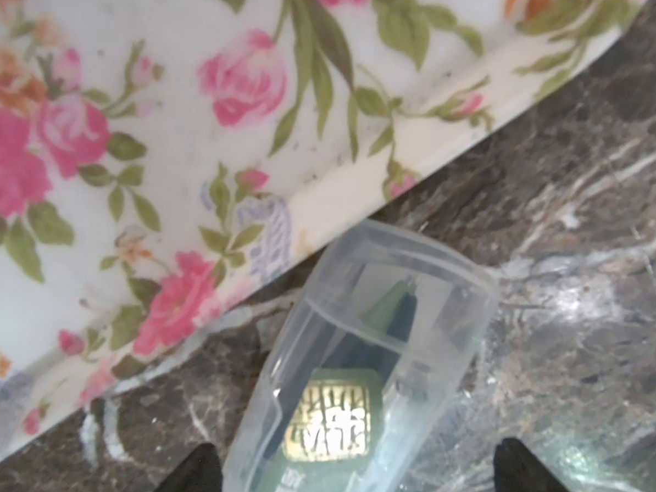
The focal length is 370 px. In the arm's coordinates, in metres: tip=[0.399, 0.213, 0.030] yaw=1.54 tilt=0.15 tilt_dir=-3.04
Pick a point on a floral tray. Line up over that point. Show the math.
Floral tray: at (120, 95)
Going straight down, the gripper lands at: (360, 462)
Offset right in the image ≈ -0.055 m
Offset up in the image ≈ 0.082 m
Image right, in the arm's axes = (cos(yaw), sin(yaw)) = (cos(1.54), sin(1.54)) = (0.031, 1.000)
Image up, in the arm's axes = (-sin(yaw), cos(yaw)) = (-1.000, 0.031)
Move = offset right × image right + offset up × image up = -0.055 × (0.031, 1.000) + 0.082 × (-1.000, 0.031) = (-0.084, -0.052) m
New position = tip + move = (0.399, 0.213) + (-0.084, -0.052) = (0.315, 0.161) m
Length of the move = √((-0.084)² + (-0.052)²) = 0.099 m
Lined up before the move (within 0.02 m)? 0.099 ≥ 0.02, so no
